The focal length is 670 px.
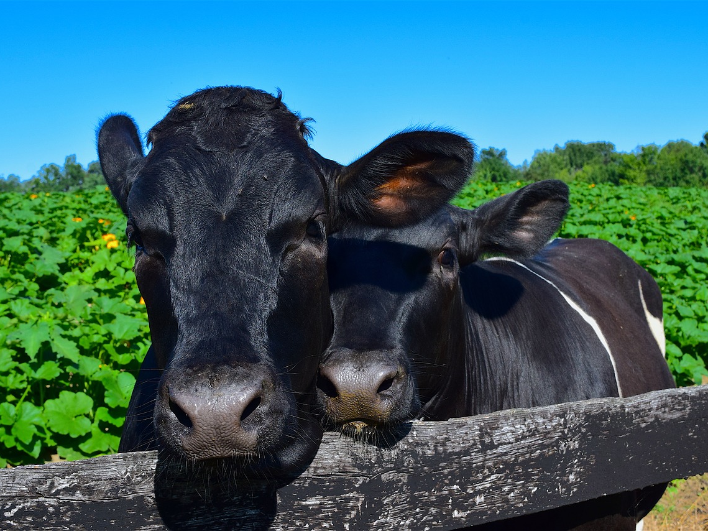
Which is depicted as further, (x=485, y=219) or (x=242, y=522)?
(x=485, y=219)

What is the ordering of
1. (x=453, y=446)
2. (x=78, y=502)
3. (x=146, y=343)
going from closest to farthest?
(x=78, y=502) → (x=453, y=446) → (x=146, y=343)

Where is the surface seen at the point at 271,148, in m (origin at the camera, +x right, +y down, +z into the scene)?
(-0.28, -0.39, 2.25)

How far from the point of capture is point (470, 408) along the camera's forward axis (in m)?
3.27

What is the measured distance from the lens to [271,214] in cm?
205

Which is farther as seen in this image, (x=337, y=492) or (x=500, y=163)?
(x=500, y=163)

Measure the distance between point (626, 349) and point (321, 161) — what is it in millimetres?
2831

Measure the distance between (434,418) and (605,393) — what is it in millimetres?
1170

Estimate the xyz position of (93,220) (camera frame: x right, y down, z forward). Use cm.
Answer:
(-528, -91, 1344)

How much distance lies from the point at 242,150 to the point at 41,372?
3577 mm

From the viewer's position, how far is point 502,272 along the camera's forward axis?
13.0 ft

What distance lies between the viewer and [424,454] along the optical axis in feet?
6.03

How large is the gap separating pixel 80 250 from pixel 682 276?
404 inches

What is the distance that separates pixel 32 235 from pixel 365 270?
11797mm

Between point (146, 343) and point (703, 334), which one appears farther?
point (703, 334)

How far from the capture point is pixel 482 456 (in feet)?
6.33

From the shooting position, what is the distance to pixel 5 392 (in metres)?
5.38

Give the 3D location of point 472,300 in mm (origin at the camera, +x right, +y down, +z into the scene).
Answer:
(635, 188, 3582)

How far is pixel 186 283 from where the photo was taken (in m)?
1.90

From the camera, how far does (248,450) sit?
164cm

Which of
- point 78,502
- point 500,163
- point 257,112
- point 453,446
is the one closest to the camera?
point 78,502

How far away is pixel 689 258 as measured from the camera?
10.8 m

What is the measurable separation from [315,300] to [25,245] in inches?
390
